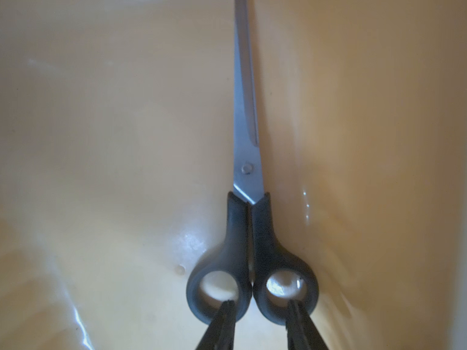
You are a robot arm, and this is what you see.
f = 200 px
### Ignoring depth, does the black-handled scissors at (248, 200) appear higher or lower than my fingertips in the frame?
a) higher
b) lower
a)

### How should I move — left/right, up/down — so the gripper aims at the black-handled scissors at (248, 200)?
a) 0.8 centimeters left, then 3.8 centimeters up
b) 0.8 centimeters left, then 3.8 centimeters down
a)

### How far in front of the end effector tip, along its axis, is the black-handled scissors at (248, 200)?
2.4 centimeters

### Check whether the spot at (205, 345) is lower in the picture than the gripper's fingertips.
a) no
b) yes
b)

